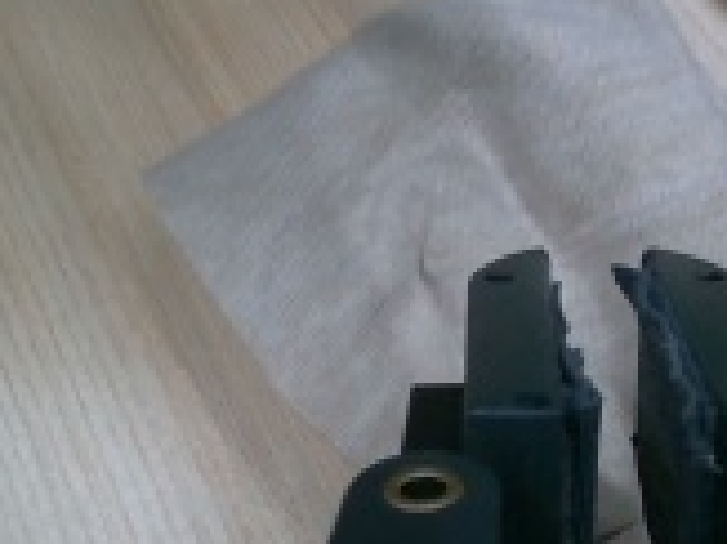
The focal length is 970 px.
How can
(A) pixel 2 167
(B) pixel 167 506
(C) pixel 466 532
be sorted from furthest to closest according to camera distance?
(A) pixel 2 167
(B) pixel 167 506
(C) pixel 466 532

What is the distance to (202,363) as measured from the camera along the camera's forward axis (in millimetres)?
158

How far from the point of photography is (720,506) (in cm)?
6.1

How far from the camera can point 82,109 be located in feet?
0.62

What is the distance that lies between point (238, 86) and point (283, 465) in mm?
74

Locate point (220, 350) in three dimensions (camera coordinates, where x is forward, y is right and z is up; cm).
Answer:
(15.8, -2.2, -1.2)

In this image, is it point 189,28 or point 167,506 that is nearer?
point 167,506

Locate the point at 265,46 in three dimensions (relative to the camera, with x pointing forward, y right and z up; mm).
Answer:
(188, -18, 43)

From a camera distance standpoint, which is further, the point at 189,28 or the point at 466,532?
the point at 189,28

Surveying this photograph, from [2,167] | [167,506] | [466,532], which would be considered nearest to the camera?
[466,532]

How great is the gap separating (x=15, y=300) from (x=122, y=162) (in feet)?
0.10

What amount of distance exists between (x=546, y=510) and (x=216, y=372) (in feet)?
0.32

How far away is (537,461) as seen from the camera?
0.07 meters

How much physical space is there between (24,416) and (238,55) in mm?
76

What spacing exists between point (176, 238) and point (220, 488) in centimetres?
4.1

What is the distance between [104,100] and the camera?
0.19m

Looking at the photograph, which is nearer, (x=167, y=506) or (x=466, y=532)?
(x=466, y=532)

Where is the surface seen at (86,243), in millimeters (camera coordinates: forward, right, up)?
(173, -46, 5)

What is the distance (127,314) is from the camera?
0.17m

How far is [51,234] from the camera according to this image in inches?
6.90

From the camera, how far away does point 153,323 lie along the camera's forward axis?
0.16 meters

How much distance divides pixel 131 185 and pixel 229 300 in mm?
39

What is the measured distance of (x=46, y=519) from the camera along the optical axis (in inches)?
5.89
